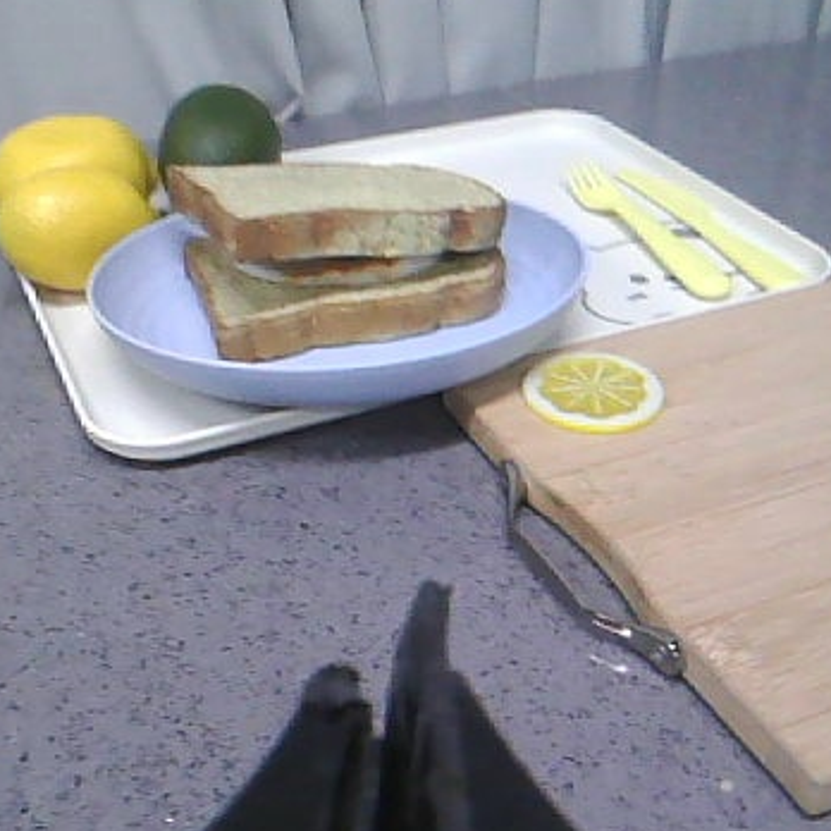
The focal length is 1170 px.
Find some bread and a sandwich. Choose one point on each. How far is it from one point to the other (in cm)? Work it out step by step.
Bread: at (263, 318), depth ≈ 49.4 cm
Sandwich: at (316, 254), depth ≈ 48.7 cm
Difference in the image plane ≈ 3.4 cm
Depth difference = 49.4 - 48.7 = 0.7 cm
Straight-line distance = √(difference in the image plane² + depth difference²) = √(3.4² + 0.7²) = 3.5 cm
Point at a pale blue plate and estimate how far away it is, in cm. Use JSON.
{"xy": [146, 306], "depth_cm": 55.7}
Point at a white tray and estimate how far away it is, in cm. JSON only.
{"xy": [137, 414], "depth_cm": 49.9}
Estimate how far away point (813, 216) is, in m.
0.668
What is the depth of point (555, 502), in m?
0.431
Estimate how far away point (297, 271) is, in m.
0.515
